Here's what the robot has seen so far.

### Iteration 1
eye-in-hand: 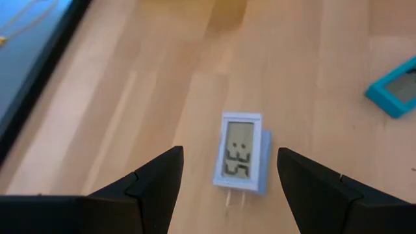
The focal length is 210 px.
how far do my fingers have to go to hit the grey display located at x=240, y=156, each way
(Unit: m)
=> 0.015 m to the right, then 0.031 m down, then 0.052 m forward

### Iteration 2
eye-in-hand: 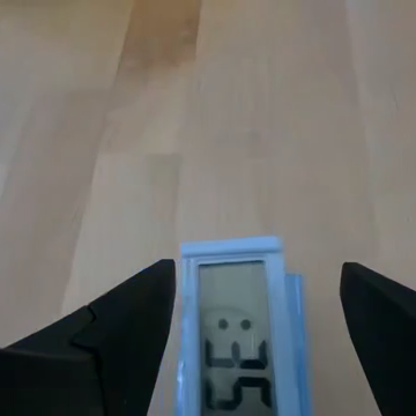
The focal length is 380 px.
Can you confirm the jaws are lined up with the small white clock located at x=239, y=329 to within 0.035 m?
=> yes

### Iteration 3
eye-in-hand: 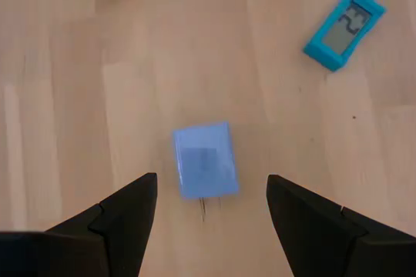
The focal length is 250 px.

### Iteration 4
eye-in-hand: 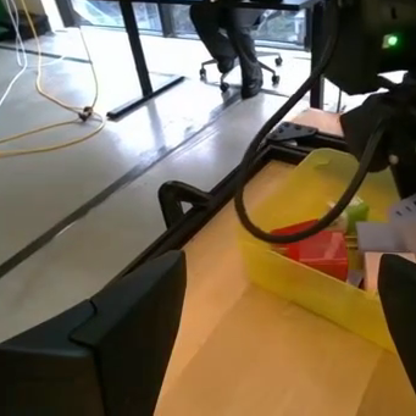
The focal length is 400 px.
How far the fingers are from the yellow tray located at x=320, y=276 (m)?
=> 0.238 m
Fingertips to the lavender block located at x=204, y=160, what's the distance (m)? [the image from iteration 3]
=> 0.070 m

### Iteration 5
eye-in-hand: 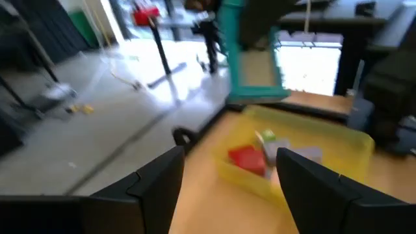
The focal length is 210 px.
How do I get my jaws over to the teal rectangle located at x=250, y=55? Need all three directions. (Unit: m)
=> 0.015 m to the right, then 0.048 m up, then 0.039 m forward
